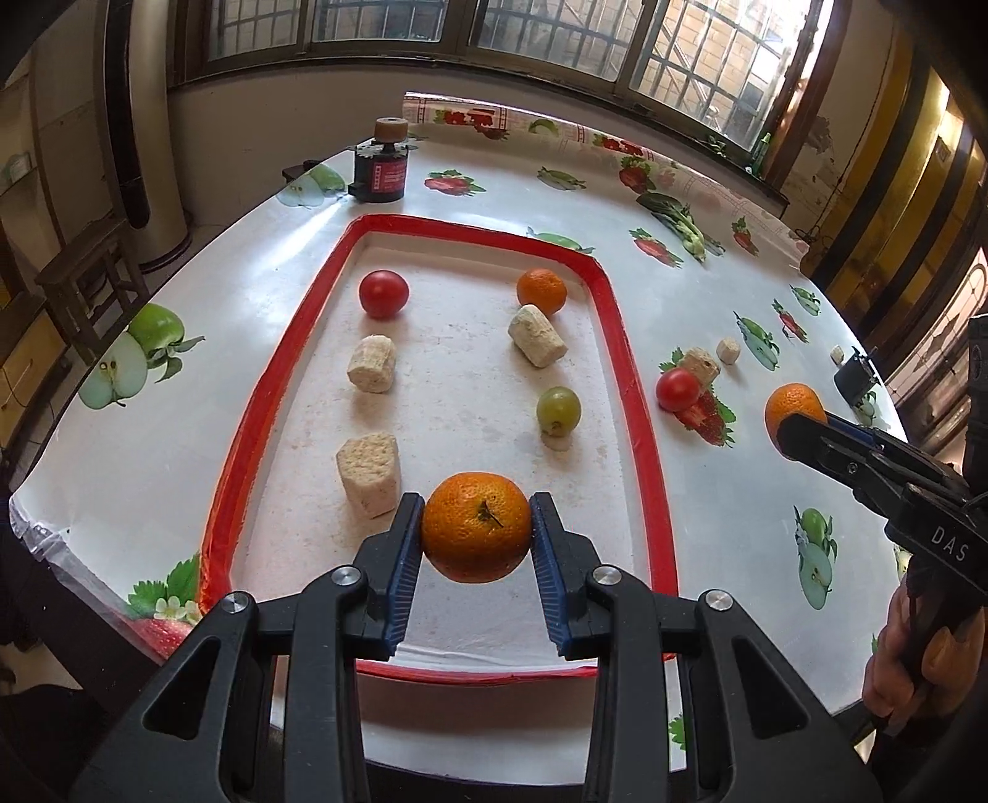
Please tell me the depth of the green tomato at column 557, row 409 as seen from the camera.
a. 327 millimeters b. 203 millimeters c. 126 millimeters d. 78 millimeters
b
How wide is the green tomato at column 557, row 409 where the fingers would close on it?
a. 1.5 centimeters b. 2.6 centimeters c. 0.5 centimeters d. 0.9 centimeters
b
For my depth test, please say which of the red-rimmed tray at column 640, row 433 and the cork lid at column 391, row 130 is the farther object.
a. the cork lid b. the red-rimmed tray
a
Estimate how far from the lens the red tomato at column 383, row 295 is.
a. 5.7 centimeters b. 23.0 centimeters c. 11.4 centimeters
b
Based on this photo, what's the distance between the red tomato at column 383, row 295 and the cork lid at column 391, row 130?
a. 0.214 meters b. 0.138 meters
a
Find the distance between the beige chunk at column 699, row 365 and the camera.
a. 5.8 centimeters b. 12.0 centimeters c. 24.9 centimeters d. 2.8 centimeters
c
